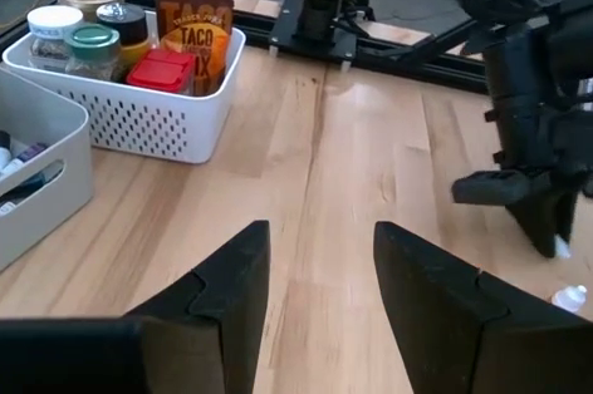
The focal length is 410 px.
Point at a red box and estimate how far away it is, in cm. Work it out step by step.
Pixel: (162, 73)
Opposite edges: (134, 66), (192, 74)
Apparent span = sqrt((192 - 134)**2 + (74 - 66)**2) = 59 px
Actual span ~ 5.1 cm
Distance from the camera = focal length * actual span / apparent span = 410 * 5.1 / 59 = 35.4 cm
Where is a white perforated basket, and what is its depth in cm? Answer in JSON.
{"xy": [151, 123], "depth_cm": 36.5}
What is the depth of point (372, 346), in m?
0.30
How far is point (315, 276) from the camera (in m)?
0.33
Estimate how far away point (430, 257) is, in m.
0.08
